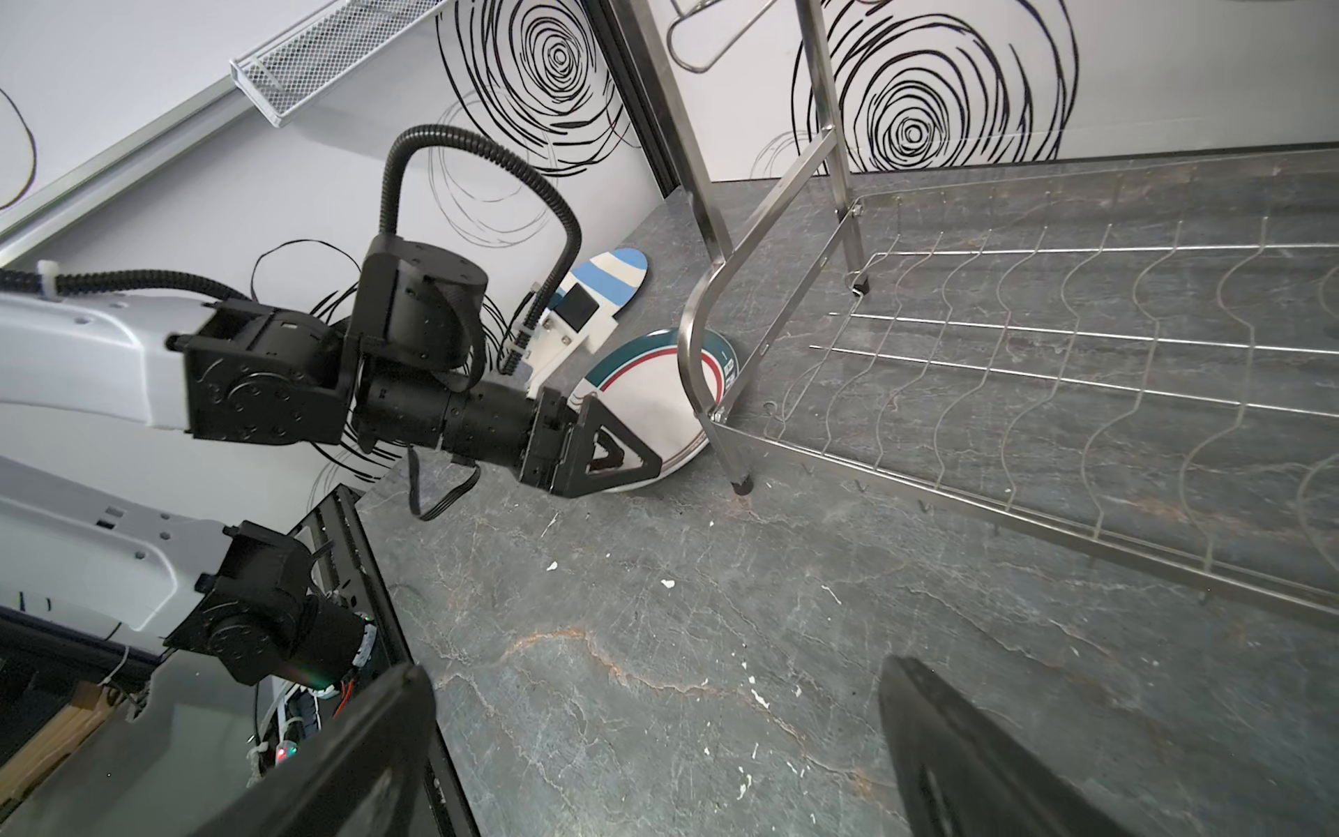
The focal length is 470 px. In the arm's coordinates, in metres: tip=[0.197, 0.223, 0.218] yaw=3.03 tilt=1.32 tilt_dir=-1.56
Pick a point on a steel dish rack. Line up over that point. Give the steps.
Steel dish rack: at (1067, 367)
Going straight down, the gripper lands at: (841, 834)
Offset right in the image: about 0.218 m
Offset up in the image: about 0.217 m
Image right, in the arm's axes = (cos(yaw), sin(yaw)) = (cos(3.03), sin(3.03)) = (-0.994, 0.111)
Image up, in the arm's axes = (-sin(yaw), cos(yaw)) = (-0.111, -0.994)
Move = offset right * image right + offset up * image up = 0.218 * (-0.994, 0.111) + 0.217 * (-0.111, -0.994) = (-0.241, -0.192) m
Target = tip + move = (0.197, 0.223) + (-0.241, -0.192) = (-0.044, 0.031) m
Length of the move = sqrt((-0.241)^2 + (-0.192)^2) = 0.308 m
Lined up to begin with (within 0.02 m)? 0.308 >= 0.02, so no
